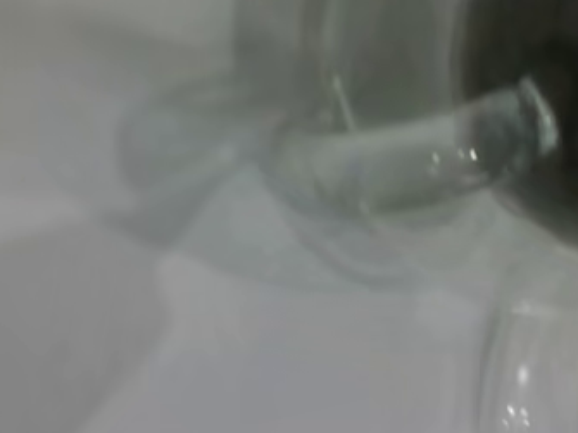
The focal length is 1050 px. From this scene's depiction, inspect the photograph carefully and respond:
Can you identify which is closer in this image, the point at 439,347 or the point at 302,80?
the point at 302,80

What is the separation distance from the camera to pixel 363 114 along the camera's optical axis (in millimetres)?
225

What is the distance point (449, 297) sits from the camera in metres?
0.251

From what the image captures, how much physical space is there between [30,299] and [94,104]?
0.110 ft

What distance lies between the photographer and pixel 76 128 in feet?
0.582

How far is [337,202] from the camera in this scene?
0.731 ft

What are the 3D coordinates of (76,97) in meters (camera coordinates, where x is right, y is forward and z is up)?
(-0.035, 0.177, 0.020)

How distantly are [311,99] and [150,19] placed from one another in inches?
1.66

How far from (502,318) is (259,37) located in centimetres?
10.5

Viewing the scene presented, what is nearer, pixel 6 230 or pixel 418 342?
pixel 6 230

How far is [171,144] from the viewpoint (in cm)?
19.2

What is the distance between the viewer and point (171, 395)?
0.193m

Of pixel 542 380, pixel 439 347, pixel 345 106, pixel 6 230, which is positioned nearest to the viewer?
pixel 6 230

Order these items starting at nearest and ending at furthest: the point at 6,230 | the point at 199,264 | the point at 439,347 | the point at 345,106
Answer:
the point at 6,230 < the point at 199,264 < the point at 345,106 < the point at 439,347

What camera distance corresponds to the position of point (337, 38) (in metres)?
0.222

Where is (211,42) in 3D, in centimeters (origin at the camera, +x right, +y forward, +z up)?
(-1.4, 19.8, 3.3)

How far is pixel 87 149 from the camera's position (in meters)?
0.179

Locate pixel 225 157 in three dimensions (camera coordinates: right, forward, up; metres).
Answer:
(-0.012, 0.201, 0.011)

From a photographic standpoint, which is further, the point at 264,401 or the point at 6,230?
the point at 264,401

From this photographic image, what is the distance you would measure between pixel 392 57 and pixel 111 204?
7.8 cm

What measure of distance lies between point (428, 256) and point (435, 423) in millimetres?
39

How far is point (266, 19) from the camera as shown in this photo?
0.682 ft
